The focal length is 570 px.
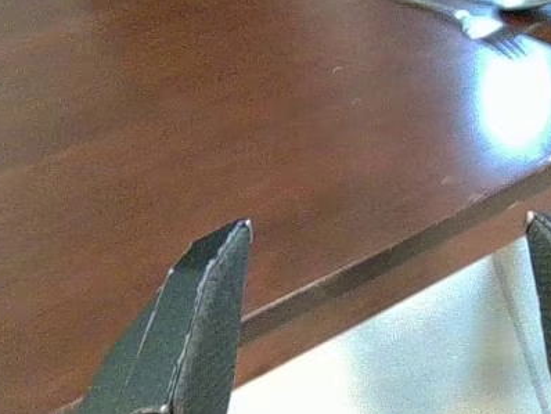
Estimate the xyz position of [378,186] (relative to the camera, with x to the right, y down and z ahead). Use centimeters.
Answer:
(5.2, -1.0, 28.1)

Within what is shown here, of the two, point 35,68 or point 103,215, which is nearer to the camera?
point 103,215

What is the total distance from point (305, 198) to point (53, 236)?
135mm

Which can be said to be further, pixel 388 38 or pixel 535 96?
pixel 388 38

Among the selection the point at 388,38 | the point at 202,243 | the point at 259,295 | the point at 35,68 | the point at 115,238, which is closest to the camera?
the point at 202,243

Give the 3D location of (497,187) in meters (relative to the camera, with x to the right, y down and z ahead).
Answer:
(0.106, -0.009, 0.259)

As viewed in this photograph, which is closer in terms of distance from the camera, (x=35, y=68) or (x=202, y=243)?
(x=202, y=243)

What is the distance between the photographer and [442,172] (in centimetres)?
27.6

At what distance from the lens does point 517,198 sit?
26.4 centimetres

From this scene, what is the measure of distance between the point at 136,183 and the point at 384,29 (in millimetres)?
194

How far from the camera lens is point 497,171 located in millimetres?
266

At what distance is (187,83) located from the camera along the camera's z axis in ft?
1.269

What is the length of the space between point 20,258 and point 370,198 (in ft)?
0.596

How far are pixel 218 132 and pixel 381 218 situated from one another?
0.408 feet

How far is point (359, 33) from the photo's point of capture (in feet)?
1.246

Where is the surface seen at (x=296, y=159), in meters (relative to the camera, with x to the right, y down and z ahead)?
(0.013, -0.026, 0.309)

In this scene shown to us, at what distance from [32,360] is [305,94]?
20.1cm

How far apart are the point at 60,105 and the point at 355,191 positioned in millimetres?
233

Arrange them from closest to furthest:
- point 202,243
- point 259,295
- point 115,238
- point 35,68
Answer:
point 202,243, point 259,295, point 115,238, point 35,68

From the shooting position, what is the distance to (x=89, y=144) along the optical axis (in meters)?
0.364

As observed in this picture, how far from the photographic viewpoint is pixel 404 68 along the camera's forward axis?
0.343m

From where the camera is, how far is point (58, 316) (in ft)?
0.904

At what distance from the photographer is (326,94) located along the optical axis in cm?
34.2
